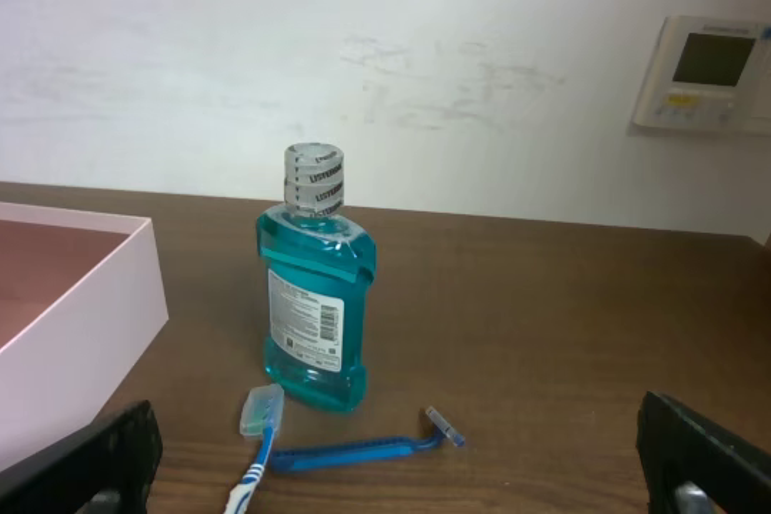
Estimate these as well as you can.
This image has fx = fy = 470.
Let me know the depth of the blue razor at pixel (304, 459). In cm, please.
27.1
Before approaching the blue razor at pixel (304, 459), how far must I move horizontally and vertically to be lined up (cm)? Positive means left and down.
[4.6, 15.1]
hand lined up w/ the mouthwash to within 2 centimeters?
nope
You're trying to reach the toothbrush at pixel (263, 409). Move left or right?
left
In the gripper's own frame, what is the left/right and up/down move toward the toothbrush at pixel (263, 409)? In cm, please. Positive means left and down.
[7.8, 14.5]
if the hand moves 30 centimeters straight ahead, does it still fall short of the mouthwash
nope
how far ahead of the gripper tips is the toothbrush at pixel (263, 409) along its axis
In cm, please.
16.0
